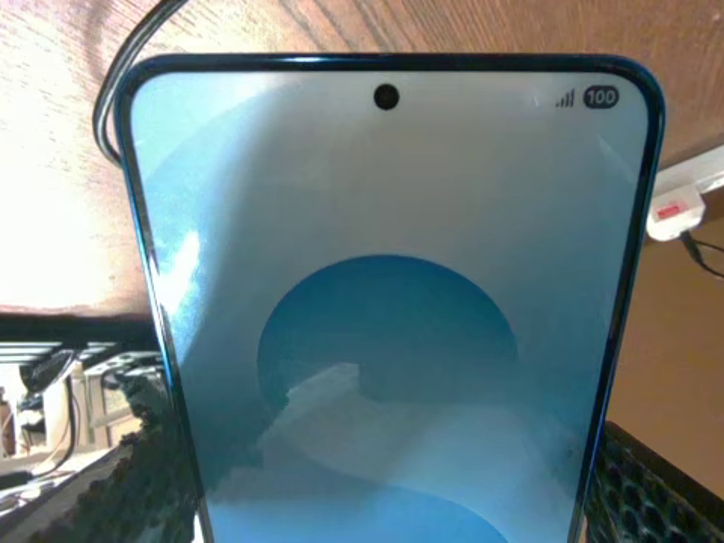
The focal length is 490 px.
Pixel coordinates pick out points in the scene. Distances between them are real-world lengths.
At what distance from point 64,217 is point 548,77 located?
27.5 cm

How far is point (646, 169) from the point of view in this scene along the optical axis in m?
0.07

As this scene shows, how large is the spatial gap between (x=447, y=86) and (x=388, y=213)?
20mm

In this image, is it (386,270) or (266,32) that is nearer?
(386,270)

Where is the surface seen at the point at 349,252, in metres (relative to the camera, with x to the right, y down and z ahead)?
(-0.002, -0.003, 0.076)

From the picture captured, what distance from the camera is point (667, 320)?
29.06 inches

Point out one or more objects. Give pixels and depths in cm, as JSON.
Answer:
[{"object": "blue screen", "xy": [391, 302], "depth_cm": 7.9}]

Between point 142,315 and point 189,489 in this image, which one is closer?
point 189,489

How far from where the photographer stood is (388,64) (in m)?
0.07

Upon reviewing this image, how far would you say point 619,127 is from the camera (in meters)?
0.07

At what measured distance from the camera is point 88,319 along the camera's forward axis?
0.42 metres

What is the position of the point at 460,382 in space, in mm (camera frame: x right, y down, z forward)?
(17, 19, 83)

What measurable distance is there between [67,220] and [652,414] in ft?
2.59

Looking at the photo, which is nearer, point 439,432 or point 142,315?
point 439,432

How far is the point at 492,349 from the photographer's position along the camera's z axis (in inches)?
3.16

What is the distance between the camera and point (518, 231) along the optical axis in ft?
0.24

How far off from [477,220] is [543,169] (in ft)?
0.04

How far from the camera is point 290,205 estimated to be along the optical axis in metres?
0.07
